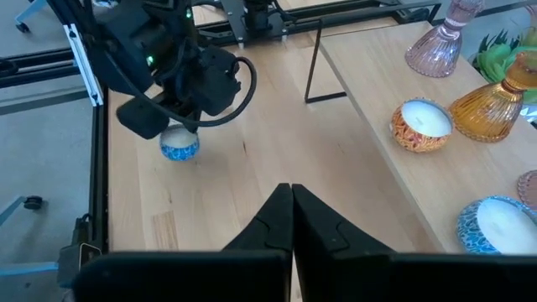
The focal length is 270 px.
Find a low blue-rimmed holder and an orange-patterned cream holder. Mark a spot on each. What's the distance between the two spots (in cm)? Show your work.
Low blue-rimmed holder: at (179, 142), depth ≈ 42.5 cm
Orange-patterned cream holder: at (422, 122), depth ≈ 29.5 cm
Offset in the image plane ≈ 30.5 cm
Depth offset = 42.5 − 29.5 = 13.0 cm
Straight-line distance = √(offset in the image plane² + depth offset²) = √(30.5² + 13.0²) = 33.2 cm
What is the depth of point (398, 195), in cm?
44.0
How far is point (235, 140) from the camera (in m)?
0.495
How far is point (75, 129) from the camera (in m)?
1.500
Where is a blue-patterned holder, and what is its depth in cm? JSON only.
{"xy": [476, 244], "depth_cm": 23.2}
